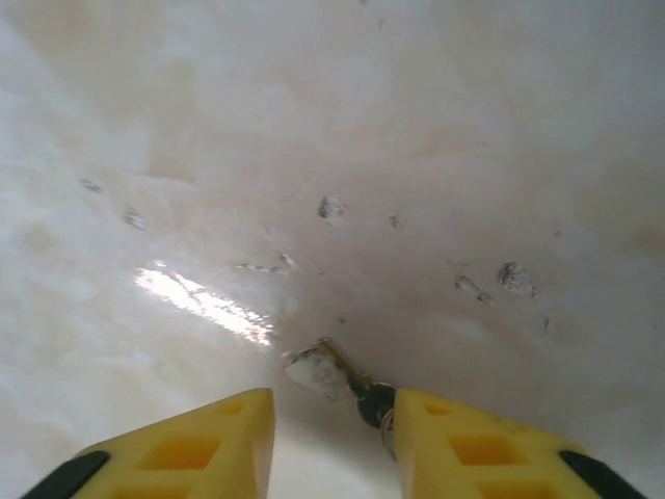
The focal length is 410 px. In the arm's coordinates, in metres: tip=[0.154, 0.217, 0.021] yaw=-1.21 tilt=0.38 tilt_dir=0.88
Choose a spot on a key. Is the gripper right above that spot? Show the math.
Key: at (358, 390)
Going straight down, the gripper lands at: (345, 380)
Offset right in the picture: about 0.003 m
Offset up in the picture: about -0.002 m
Picture right, in the arm's axes = (cos(yaw), sin(yaw)) = (cos(-1.21), sin(-1.21)) = (0.353, -0.936)
Picture up, in the arm's axes = (-sin(yaw), cos(yaw)) = (0.936, 0.353)
Move = offset right * picture right + offset up * picture up = 0.003 * (0.353, -0.936) + (-0.002) * (0.936, 0.353) = (-0.001, -0.004) m
Target = tip + move = (0.154, 0.217) + (-0.001, -0.004) = (0.153, 0.213) m
Distance to move = sqrt((-0.001)^2 + (-0.004)^2) = 0.004 m
Lined up (within 0.02 m)? 0.004 < 0.02, so yes
